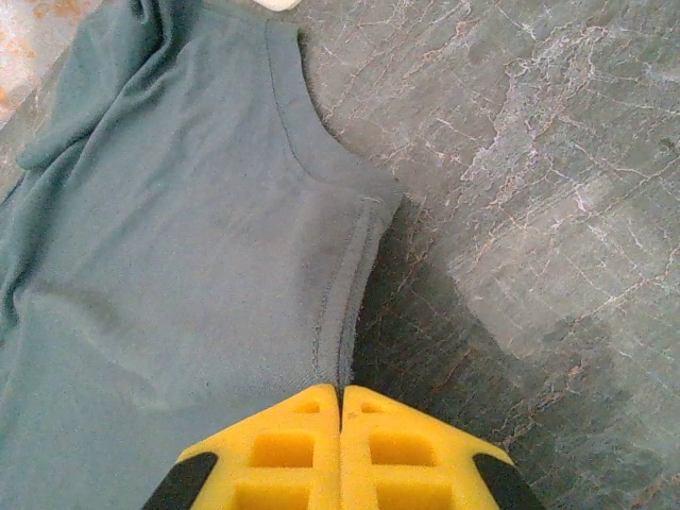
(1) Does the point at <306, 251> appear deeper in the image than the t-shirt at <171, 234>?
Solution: Nope
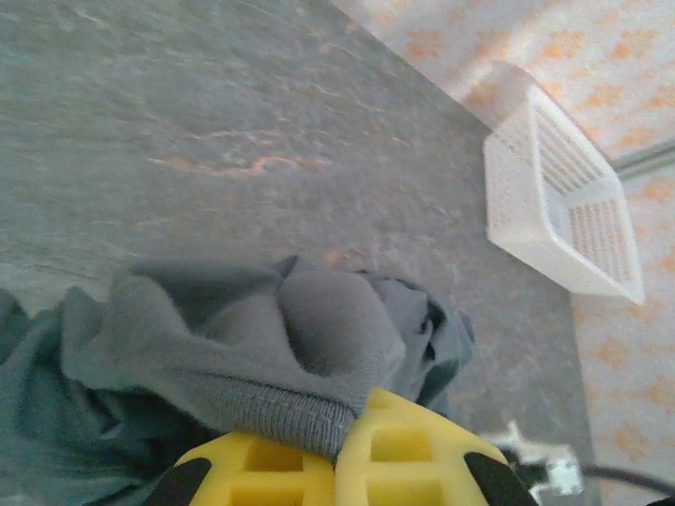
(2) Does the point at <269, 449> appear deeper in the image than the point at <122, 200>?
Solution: Nope
